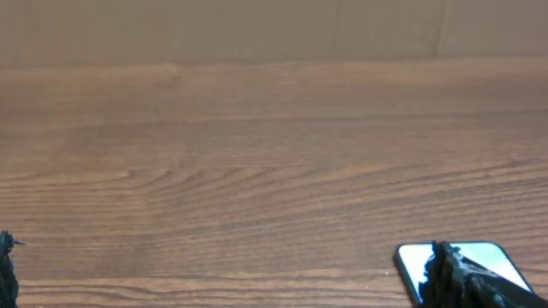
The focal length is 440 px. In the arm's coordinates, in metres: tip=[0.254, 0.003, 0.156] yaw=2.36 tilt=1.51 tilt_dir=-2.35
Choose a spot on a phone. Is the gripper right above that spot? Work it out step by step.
Phone: pixel (483, 251)
Where the gripper would land: below the image
Error right in the image ~ 0.182 m
Error up in the image ~ 0.150 m
Image right, in the arm's axes = (cos(yaw), sin(yaw)) = (cos(2.36), sin(2.36)) = (-0.710, 0.704)
Image up, in the arm's axes = (-sin(yaw), cos(yaw)) = (-0.704, -0.710)
Move = error right * image right + error up * image up = 0.182 * (-0.710, 0.704) + 0.150 * (-0.704, -0.710) = (-0.235, 0.022) m
New position = tip + move = (0.254, 0.003) + (-0.235, 0.022) = (0.019, 0.025) m
Length of the move = sqrt((-0.235)**2 + 0.022**2) = 0.236 m
Lined up (within 0.02 m)? 0.236 >= 0.02, so no
